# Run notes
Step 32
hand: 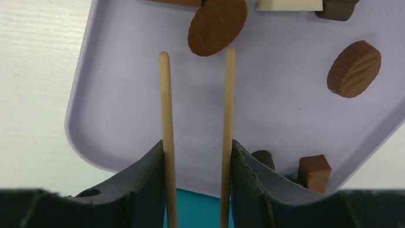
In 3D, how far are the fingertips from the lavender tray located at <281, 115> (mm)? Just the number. 72
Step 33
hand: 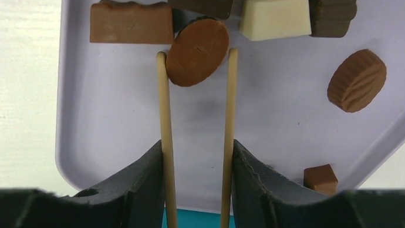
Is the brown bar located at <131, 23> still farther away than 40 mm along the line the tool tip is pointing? No.
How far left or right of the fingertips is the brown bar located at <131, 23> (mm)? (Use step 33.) left: 27
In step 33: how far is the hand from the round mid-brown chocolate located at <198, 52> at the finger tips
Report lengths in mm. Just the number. 56
